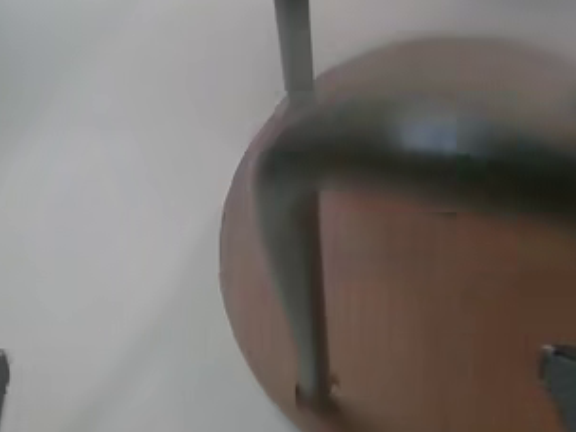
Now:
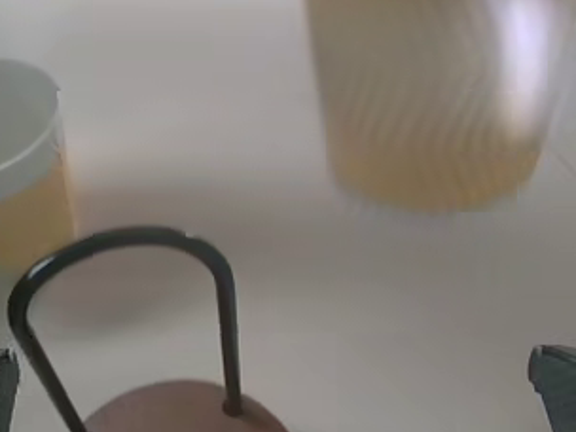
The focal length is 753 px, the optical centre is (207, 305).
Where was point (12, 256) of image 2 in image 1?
out of view
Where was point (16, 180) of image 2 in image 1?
out of view
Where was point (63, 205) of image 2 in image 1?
out of view
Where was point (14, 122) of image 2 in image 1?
out of view
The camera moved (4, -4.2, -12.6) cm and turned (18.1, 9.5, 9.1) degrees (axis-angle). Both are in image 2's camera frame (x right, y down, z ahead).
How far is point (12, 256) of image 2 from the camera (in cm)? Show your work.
Same point in image 1: out of view, so can't triangulate
Estimated depth ≈ 34.6 cm
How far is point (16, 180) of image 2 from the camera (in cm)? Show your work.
Same point in image 1: out of view, so can't triangulate
Estimated depth ≈ 30.5 cm
